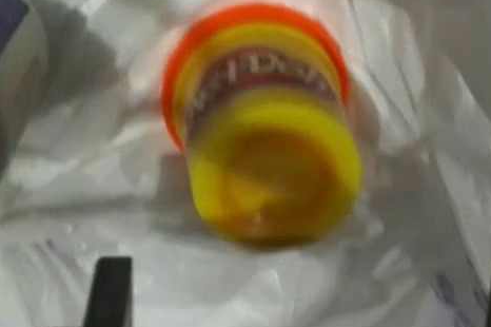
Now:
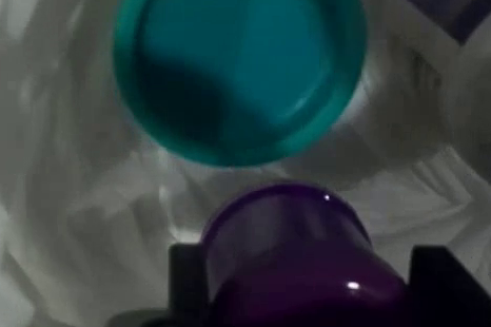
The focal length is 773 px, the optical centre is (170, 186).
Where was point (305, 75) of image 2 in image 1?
out of view
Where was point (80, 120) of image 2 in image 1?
out of view
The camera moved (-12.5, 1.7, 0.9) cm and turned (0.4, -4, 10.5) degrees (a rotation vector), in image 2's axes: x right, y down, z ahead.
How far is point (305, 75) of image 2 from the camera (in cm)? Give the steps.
In image 1: out of view, so can't triangulate
Estimated depth ≈ 15.8 cm
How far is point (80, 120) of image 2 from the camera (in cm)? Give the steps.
In image 1: out of view, so can't triangulate
Estimated depth ≈ 19.6 cm
